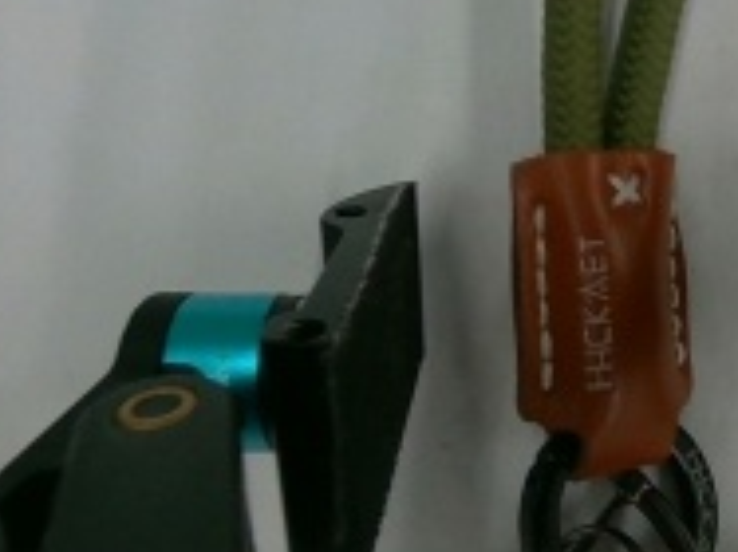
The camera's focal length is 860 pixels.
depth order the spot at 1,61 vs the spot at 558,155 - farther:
The spot at 1,61.
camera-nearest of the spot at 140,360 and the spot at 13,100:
The spot at 140,360.
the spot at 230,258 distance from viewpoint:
12 cm.
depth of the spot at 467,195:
11 cm.
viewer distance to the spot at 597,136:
10 cm.
